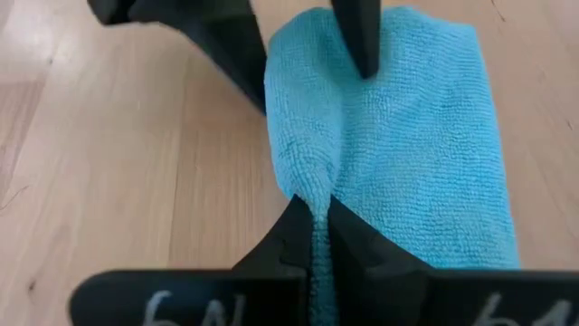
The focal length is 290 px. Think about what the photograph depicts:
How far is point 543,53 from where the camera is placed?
0.17 metres

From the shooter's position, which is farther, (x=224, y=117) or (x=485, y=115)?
(x=224, y=117)

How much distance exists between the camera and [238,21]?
0.15 m

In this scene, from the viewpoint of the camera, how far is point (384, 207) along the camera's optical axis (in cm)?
12.1

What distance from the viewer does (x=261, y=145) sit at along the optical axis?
0.16m

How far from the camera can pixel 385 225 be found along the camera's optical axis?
0.388 ft

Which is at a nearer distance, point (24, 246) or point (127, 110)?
point (24, 246)

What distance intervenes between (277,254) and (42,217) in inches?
6.19

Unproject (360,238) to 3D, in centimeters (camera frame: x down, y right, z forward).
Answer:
(1.8, 1.7, 7.1)

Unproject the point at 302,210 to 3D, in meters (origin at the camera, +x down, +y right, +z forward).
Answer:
(0.014, 0.004, 0.088)

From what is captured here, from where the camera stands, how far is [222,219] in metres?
0.15

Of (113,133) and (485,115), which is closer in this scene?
(485,115)

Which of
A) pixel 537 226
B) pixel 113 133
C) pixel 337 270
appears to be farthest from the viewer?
pixel 113 133

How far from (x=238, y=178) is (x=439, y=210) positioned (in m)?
0.10

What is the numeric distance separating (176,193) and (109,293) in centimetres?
12.6

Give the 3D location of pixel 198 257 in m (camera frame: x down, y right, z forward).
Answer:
(0.046, -0.044, 0.140)

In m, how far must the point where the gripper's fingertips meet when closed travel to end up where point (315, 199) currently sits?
0.01

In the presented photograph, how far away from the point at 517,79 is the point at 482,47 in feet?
0.09

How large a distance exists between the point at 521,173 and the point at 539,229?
28 millimetres

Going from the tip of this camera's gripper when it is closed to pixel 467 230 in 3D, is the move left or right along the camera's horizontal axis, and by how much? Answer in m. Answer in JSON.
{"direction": "right", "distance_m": 0.062}

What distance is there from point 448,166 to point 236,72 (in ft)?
0.35

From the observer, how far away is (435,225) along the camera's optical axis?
0.12m

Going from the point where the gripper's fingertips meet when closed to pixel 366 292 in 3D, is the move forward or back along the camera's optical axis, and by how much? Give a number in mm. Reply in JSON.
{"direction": "back", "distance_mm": 51}

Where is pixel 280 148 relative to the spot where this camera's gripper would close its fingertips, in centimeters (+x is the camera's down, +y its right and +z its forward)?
(-2.4, -1.5, 0.6)

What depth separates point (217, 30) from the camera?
5.49 inches

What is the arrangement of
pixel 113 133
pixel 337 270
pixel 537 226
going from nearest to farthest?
pixel 337 270
pixel 537 226
pixel 113 133

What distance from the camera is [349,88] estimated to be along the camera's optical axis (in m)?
0.14
